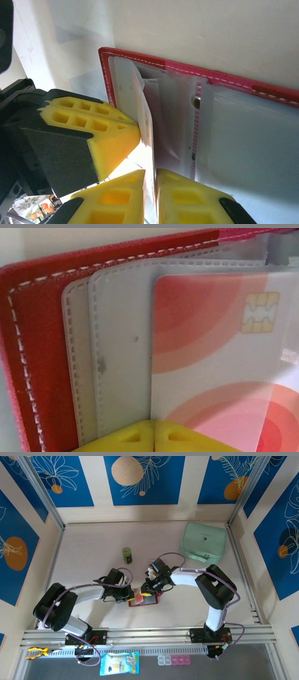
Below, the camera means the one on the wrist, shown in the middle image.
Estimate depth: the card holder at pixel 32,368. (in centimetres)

6.3 centimetres

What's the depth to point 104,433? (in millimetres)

83 millimetres

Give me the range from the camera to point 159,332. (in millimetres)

78 millimetres

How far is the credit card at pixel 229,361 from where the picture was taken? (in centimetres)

9.1 centimetres

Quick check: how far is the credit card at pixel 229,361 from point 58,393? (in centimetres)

4.8 centimetres

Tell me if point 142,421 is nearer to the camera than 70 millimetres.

nope

